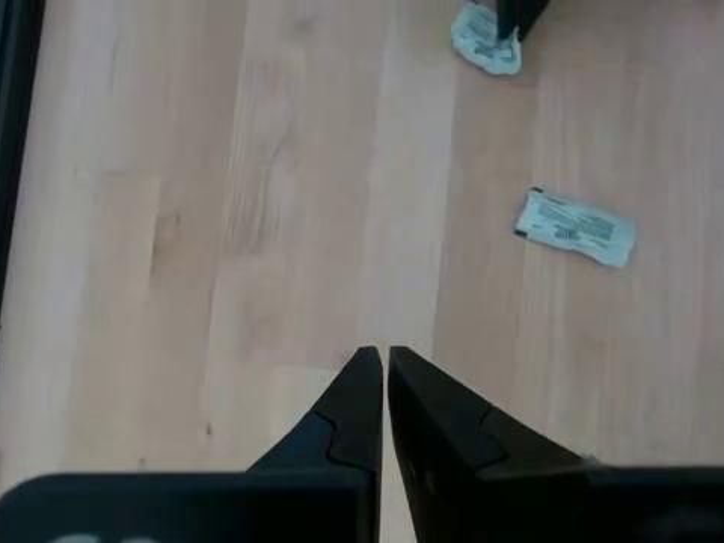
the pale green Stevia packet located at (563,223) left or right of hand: Right.
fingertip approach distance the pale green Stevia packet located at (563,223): 171 millimeters.
